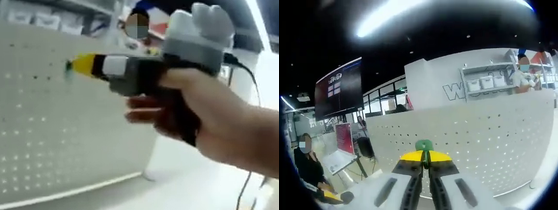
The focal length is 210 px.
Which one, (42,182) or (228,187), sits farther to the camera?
(228,187)

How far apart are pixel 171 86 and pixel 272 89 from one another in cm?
561.4

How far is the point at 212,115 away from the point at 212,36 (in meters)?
0.081

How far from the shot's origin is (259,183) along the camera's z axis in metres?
0.809

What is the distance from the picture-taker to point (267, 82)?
4.687 m

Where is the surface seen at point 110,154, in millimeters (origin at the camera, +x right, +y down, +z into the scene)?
(-75, 130, 528)

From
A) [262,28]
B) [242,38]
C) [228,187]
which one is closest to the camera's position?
[228,187]

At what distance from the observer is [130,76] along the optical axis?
0.678 ft

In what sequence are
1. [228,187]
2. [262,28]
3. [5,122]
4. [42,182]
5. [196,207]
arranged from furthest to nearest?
[262,28]
[228,187]
[196,207]
[42,182]
[5,122]

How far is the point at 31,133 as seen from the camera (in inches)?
13.56

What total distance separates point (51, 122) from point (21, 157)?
0.092 m

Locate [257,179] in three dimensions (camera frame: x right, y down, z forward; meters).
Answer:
(0.607, 0.343, 0.858)

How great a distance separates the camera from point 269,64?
15.280 feet

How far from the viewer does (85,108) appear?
42.5cm

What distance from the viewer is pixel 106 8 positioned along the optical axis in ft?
9.811

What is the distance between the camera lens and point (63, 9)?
2.541 meters

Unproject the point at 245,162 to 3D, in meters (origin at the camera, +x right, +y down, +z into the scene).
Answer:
(0.101, 0.050, 0.168)

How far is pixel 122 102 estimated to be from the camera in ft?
1.652

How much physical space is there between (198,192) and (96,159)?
0.380 meters

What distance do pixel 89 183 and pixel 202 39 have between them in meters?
0.451

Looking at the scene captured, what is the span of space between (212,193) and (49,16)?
2252 mm

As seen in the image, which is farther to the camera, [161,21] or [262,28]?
[161,21]
